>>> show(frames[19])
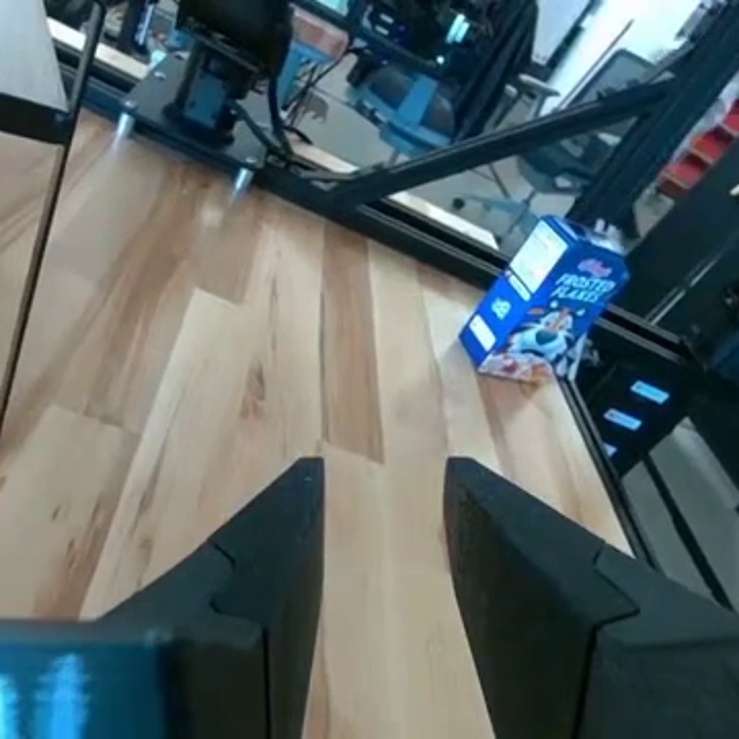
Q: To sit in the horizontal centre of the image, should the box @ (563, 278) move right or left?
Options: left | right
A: left
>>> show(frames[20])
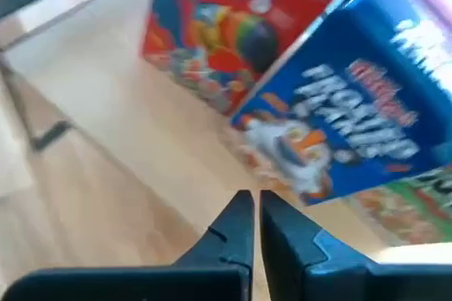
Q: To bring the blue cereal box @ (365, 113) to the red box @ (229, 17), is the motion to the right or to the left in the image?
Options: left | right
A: left
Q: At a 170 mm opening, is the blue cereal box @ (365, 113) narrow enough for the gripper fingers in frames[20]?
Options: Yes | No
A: Yes
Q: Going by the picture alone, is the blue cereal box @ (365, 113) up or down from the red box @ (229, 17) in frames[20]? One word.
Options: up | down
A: down
